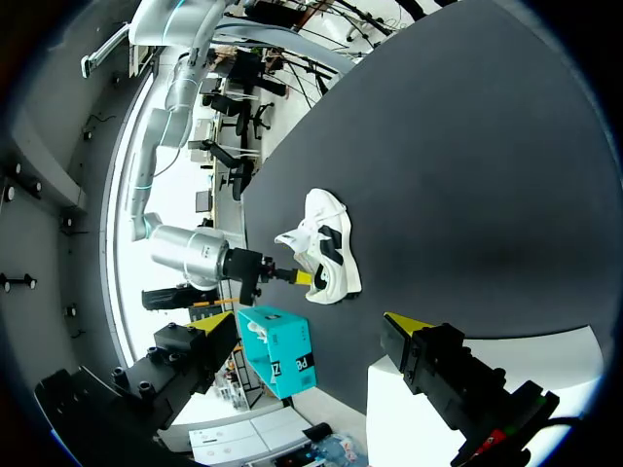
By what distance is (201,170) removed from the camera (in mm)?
3220

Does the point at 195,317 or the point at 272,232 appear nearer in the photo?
the point at 272,232

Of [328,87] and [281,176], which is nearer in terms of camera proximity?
[281,176]

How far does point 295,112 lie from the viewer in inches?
84.54

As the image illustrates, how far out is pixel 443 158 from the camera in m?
0.281

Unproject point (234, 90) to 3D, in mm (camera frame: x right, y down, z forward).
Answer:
(-1799, -3534, 3742)

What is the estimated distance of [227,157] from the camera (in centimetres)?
232.2

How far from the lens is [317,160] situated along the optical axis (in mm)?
579

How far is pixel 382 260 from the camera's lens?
411 millimetres

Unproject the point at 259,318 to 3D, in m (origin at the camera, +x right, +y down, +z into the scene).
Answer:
(-0.190, 0.304, 0.726)

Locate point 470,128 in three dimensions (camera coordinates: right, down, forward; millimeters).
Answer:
(267, -182, 224)

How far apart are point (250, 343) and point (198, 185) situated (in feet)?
10.359

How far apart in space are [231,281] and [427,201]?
3427mm

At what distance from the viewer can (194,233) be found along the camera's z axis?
1.338 ft

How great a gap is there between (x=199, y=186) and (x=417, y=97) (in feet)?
11.965

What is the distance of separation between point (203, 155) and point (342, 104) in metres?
3.619

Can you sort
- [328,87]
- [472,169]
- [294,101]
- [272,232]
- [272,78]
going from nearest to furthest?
[472,169] < [272,232] < [328,87] < [294,101] < [272,78]

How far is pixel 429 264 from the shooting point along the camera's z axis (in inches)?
12.57

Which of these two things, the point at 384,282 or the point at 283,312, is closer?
the point at 384,282

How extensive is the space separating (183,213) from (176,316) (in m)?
1.701

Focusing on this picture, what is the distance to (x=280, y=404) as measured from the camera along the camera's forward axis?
105.60 inches

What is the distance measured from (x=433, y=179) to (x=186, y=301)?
2.677 meters

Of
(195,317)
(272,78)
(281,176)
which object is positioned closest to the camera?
(281,176)
